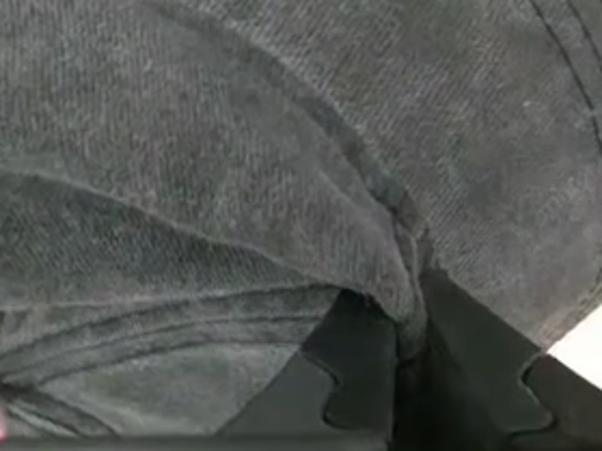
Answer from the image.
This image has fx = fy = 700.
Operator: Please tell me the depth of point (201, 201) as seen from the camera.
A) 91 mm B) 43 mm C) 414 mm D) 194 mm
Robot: A
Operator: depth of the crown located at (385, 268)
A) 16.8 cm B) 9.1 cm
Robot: B
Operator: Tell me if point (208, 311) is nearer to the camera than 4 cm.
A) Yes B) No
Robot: B
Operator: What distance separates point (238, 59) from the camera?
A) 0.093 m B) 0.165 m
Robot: A
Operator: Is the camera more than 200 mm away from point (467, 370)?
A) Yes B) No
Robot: B
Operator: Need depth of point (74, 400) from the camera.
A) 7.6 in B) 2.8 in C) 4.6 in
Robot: C
